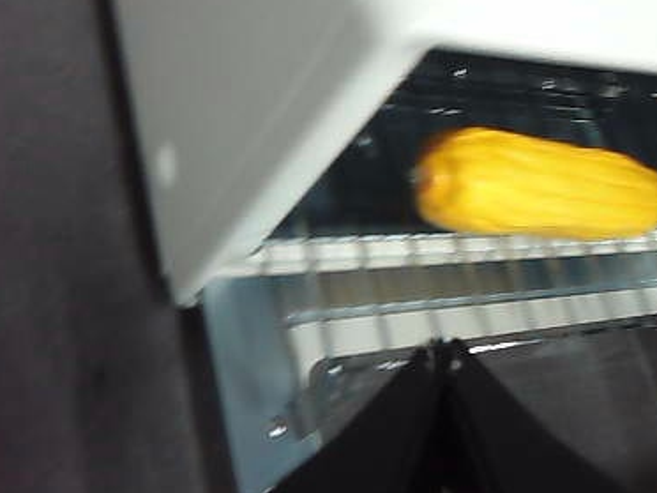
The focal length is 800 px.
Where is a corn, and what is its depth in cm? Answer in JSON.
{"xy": [539, 186], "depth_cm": 28.7}
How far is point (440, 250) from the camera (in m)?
0.35
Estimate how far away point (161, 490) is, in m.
0.30
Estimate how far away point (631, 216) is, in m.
0.32
